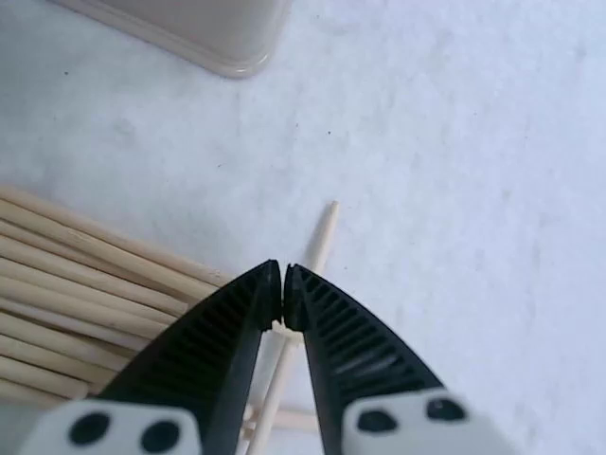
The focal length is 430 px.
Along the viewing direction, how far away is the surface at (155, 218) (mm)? 161
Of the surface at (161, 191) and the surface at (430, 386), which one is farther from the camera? surface at (161, 191)
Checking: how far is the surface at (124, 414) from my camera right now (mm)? 72
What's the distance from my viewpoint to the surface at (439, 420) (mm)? 75
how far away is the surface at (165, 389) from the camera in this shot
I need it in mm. 84
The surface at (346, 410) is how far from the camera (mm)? 77
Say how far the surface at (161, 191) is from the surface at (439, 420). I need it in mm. 129
